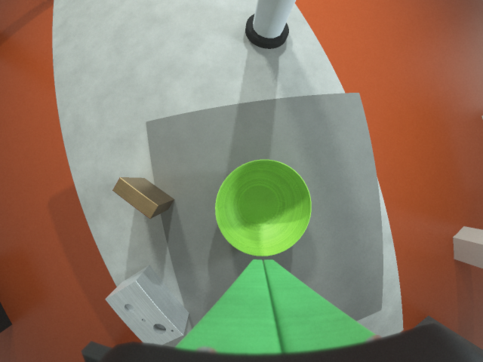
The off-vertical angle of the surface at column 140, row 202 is 90°.
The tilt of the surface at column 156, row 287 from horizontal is 90°.
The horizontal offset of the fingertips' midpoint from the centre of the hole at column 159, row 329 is 0.248 m.
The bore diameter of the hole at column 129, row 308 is 0.019 m.
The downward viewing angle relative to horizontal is 86°.
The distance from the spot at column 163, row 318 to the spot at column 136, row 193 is 0.217 m.
